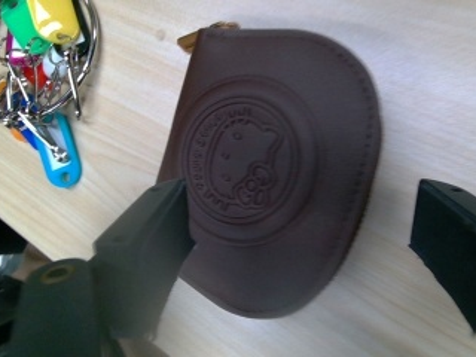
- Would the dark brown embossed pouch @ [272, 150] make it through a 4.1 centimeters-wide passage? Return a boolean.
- false
